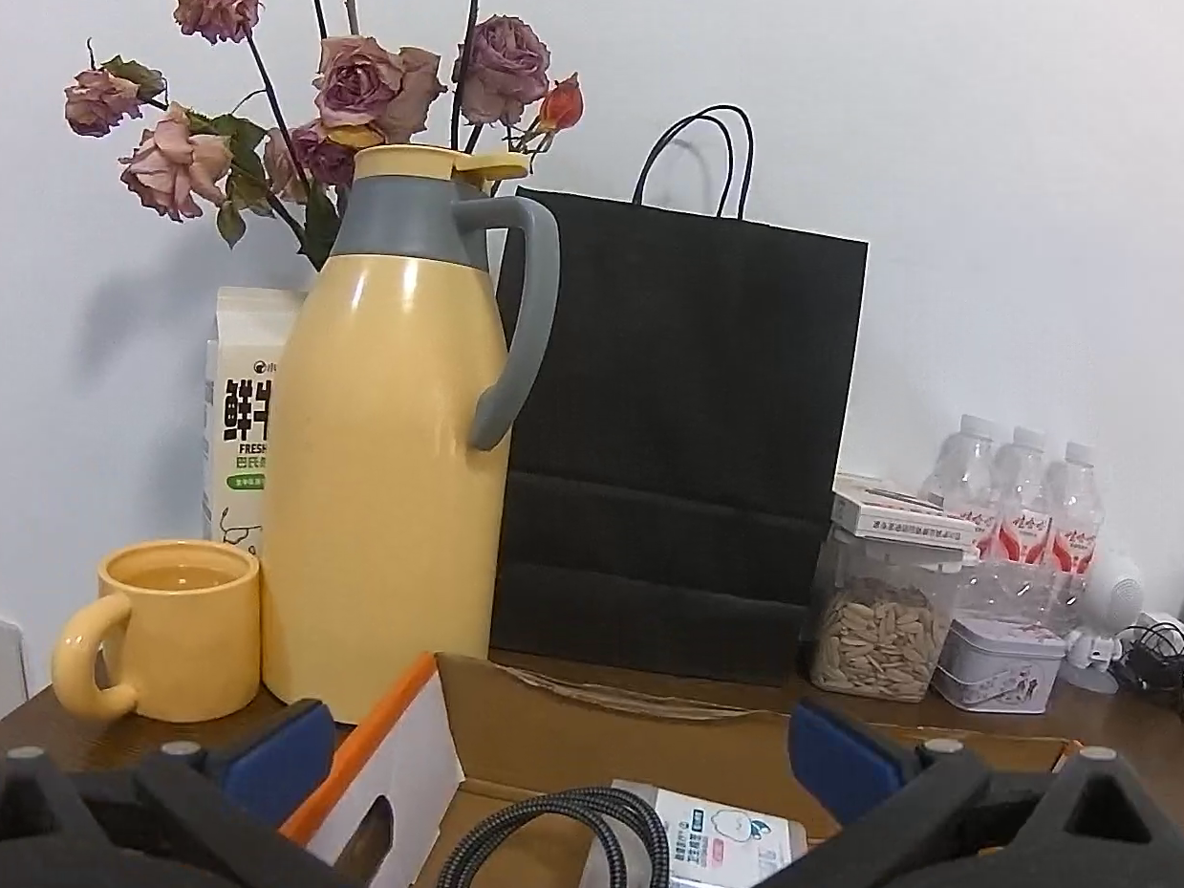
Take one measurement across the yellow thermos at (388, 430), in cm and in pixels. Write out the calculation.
Physical span ~ 13.1 cm
Edge pixels: (270, 408), (507, 453)
Span in the image = sqrt((507 - 270)**2 + (453 - 408)**2) = 241 px
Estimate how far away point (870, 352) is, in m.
0.57
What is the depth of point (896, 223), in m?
0.54
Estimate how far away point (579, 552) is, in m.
0.50
